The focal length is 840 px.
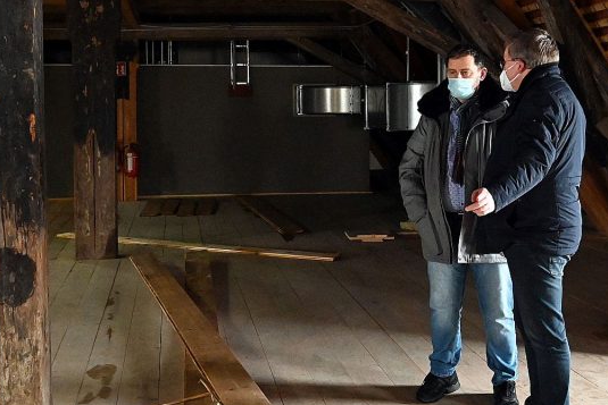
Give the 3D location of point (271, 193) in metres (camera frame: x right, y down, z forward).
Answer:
(-0.46, -0.13, 11.85)

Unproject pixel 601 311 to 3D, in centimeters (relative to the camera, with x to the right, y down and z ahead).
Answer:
(177, 64, 494)

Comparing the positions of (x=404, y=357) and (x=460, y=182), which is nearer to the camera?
(x=460, y=182)

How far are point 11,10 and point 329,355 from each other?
225 centimetres

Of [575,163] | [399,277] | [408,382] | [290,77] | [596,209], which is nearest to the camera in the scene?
[575,163]

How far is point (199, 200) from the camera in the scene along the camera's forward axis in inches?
436

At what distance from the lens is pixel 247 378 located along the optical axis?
10.8 feet

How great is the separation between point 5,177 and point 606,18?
430 cm

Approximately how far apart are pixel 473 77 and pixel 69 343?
2.56m

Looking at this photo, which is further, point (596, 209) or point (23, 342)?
point (596, 209)

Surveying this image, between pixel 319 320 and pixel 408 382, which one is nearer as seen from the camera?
pixel 408 382

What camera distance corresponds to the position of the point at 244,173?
11.8m

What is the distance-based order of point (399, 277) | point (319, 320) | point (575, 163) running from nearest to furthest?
point (575, 163) → point (319, 320) → point (399, 277)

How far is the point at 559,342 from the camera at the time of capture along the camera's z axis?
2.80m

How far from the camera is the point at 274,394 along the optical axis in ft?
12.0

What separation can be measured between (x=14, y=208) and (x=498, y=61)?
176 inches

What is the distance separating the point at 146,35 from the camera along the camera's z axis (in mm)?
10207

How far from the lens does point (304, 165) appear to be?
12.0 meters

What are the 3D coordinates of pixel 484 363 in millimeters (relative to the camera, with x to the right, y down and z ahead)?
(853, 758, 3966)

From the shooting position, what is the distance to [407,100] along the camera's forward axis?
7274 mm

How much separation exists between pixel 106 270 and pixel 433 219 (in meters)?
3.64

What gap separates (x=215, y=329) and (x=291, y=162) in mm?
7883

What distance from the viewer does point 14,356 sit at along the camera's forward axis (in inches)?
114
